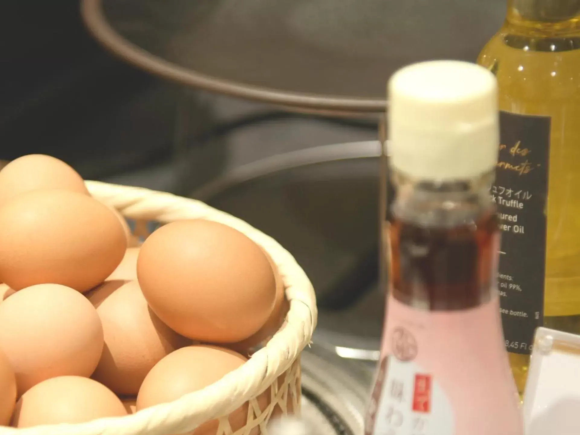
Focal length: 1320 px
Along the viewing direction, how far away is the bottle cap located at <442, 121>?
15.4 in

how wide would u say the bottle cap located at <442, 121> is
1.4 in

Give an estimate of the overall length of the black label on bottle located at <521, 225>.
3.9 in

